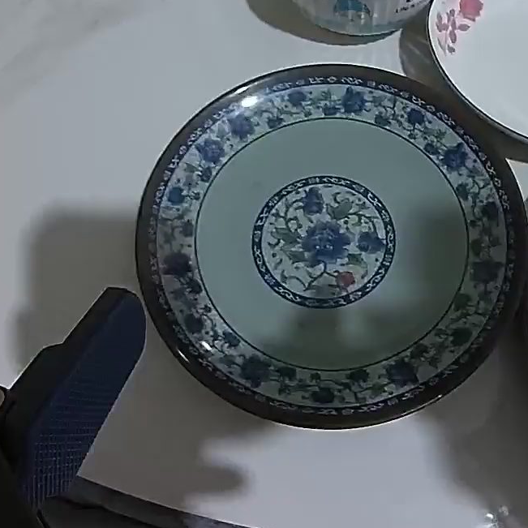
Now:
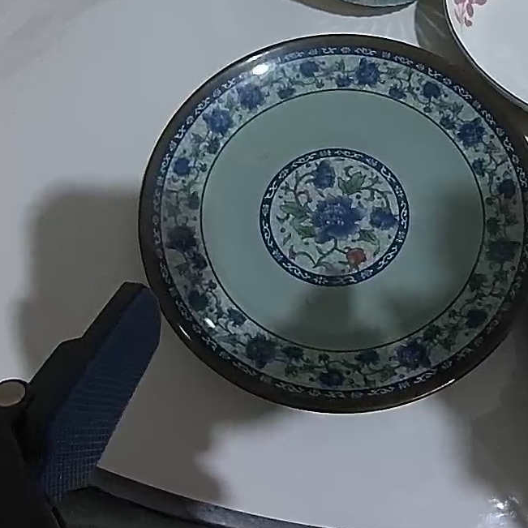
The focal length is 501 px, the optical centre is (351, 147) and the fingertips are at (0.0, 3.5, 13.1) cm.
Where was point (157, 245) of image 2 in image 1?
[154, 271]
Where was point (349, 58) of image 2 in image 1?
[336, 88]
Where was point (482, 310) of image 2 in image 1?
[467, 328]
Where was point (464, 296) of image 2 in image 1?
[449, 315]
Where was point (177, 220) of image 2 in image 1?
[172, 247]
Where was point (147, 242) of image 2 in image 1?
[144, 268]
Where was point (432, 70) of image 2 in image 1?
[416, 97]
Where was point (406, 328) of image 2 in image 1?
[394, 347]
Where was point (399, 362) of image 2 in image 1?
[388, 380]
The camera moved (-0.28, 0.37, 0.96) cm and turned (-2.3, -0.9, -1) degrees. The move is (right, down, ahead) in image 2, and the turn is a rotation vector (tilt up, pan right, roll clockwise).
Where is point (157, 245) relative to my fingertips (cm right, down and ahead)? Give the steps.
Same point in image 1: (154, 271)
Lens distortion: too large to triangulate
Depth: about 21.8 cm
Right of the camera: about -9.0 cm
Down from the camera: about 4.6 cm
Offset = (right, down, depth) - fingertips = (-9.0, 4.6, 21.8) - (0.0, 3.5, 13.1) = (-9.0, 1.1, 8.7) cm
Between the fingers? no
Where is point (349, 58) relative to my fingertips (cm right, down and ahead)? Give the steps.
Same point in image 1: (336, 88)
Lens distortion: small
With the camera's turn undone = (336, 88) rotated by (2.3, 0.9, 1) degrees = (345, 67)
Disparity in y = 67 - 58 = 9 px, too small to triangulate
Depth: about 27.7 cm
Right of the camera = (x - centre x) * depth / focal length = (349 - 351) * 27.7 / 501 = -0.1 cm
Down from the camera = (y - centre y) * depth / focal length = (58 - 147) * 27.7 / 501 = -4.9 cm
Offset = (right, down, depth) - fingertips = (-0.1, -4.9, 27.7) - (0.0, 3.5, 13.1) = (-0.1, -8.4, 14.6) cm
Between the fingers? no
